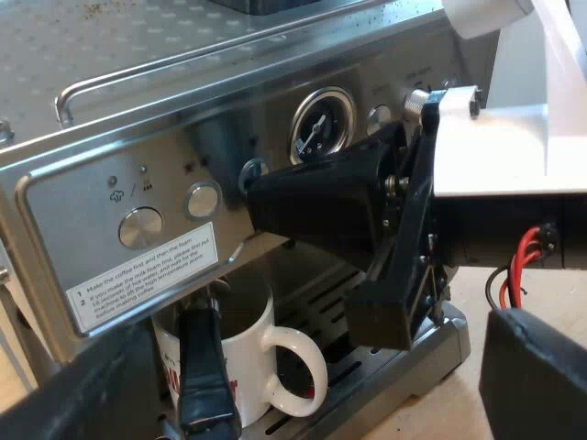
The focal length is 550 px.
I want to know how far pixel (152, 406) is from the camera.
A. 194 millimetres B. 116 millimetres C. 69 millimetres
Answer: B.
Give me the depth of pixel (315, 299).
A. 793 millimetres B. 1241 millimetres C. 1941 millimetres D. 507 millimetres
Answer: D.
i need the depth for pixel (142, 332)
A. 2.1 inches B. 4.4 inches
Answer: B.
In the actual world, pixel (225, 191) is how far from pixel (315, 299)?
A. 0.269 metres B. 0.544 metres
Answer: A.
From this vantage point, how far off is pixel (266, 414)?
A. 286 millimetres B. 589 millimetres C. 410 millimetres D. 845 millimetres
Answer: C.
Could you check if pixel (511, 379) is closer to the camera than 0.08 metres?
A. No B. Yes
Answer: A.
